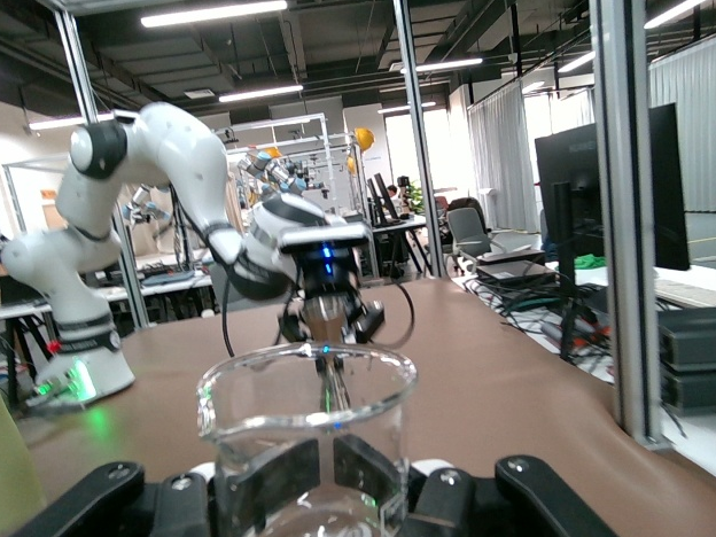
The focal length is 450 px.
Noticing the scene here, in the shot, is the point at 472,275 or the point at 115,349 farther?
the point at 472,275

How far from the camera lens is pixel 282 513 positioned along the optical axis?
0.095m

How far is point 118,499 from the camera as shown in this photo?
0.095 meters

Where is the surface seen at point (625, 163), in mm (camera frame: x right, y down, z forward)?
(309, -121, 507)

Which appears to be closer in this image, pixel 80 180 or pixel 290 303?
pixel 290 303

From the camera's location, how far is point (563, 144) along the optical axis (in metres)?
1.140

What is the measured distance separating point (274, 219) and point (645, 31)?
0.485 metres

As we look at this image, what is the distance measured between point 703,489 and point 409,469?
536 millimetres

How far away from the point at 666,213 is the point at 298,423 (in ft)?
3.266

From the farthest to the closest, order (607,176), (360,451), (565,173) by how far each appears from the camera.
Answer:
(565,173)
(607,176)
(360,451)

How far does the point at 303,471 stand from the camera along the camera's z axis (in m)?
0.098

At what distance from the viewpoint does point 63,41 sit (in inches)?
58.93

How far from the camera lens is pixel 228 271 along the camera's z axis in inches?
25.87

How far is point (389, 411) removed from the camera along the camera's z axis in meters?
0.107

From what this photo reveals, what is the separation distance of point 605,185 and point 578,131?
639mm

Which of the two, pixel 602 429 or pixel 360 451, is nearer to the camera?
pixel 360 451

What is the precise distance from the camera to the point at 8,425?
0.482 meters

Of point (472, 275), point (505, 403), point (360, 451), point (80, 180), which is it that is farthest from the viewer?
point (472, 275)

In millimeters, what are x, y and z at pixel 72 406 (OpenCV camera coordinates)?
(-631, 306, 972)

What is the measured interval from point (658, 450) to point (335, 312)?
436 mm

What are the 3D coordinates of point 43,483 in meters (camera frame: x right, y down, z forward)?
(-0.501, 0.343, 0.699)

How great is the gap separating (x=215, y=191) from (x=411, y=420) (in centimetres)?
49.2

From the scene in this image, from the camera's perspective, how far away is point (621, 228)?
0.530m
